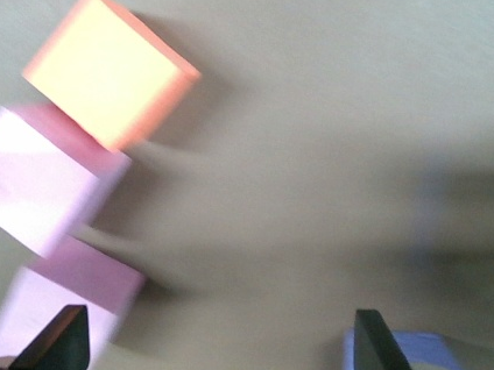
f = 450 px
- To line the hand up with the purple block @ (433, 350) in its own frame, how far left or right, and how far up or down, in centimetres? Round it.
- Right by 13 cm, then down by 7 cm.
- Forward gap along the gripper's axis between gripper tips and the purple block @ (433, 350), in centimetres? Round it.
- 12 cm.
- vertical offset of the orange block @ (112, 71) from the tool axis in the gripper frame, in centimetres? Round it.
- Up by 10 cm.
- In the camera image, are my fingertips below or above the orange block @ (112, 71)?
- Below.
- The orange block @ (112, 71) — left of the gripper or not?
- Yes.
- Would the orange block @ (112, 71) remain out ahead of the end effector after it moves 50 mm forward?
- Yes.
